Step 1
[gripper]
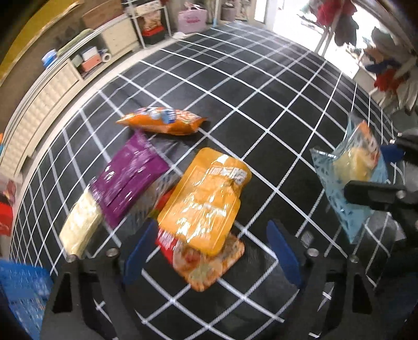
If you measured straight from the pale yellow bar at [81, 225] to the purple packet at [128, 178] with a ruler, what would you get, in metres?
Around 0.092m, point to point.
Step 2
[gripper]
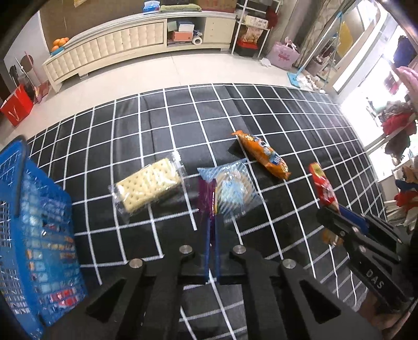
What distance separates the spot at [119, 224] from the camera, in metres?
I'd estimate 0.178m.
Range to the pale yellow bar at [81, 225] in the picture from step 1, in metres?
Maybe 0.128m.
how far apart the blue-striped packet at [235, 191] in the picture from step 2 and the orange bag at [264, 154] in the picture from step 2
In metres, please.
It's about 0.074m.
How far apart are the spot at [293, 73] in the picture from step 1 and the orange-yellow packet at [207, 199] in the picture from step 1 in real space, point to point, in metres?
Around 0.260m.
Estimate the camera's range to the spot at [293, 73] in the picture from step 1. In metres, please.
Close to 0.211m.
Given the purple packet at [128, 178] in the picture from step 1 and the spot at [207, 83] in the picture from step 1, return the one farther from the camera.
That would be the spot at [207, 83] in the picture from step 1.
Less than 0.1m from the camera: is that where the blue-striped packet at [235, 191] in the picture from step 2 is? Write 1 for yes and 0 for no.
0
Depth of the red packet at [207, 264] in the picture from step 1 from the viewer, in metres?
I'd estimate 0.126m.
